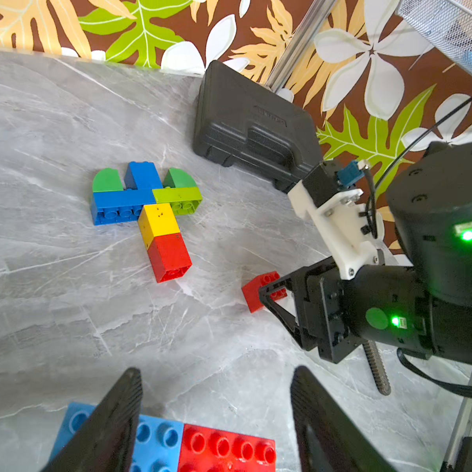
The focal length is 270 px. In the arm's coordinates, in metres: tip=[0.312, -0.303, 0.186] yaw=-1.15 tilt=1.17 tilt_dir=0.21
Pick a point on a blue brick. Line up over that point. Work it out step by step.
Blue brick: at (155, 437)
Where the gripper would land: (124, 420)
Gap right in the image ≈ 0.001 m
Gap up in the image ≈ -0.012 m
Image right, in the arm's axes = (cos(yaw), sin(yaw)) = (cos(-1.15), sin(-1.15)) = (0.408, -0.913)
Image up, in the arm's axes = (-sin(yaw), cos(yaw)) = (0.913, 0.408)
Move = gap right × image right + gap up × image up = 0.001 × (0.408, -0.913) + (-0.012) × (0.913, 0.408) = (-0.011, -0.006) m
Goal = tip + move = (0.312, -0.303) + (-0.011, -0.006) = (0.301, -0.309) m
Distance to move = √((-0.011)² + (-0.006)²) = 0.013 m
Already lined up (within 0.02 m)? 0.013 < 0.02, so yes
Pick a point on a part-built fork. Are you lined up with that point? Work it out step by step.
Part-built fork: at (144, 205)
Where the gripper would land: (124, 420)
Gap right in the image ≈ -0.022 m, after correcting for the viewing angle (in raw pixels, the point is right of the landing spot)
Gap up in the image ≈ 0.184 m
Image right, in the arm's axes = (cos(yaw), sin(yaw)) = (cos(-1.15), sin(-1.15)) = (0.408, -0.913)
Image up, in the arm's axes = (-sin(yaw), cos(yaw)) = (0.913, 0.408)
Move = gap right × image right + gap up × image up = -0.022 × (0.408, -0.913) + 0.184 × (0.913, 0.408) = (0.159, 0.095) m
Goal = tip + move = (0.312, -0.303) + (0.159, 0.095) = (0.471, -0.208) m
Distance to move = √(0.159² + 0.095²) = 0.185 m
Lined up (within 0.02 m)? 0.185 ≥ 0.02, so no
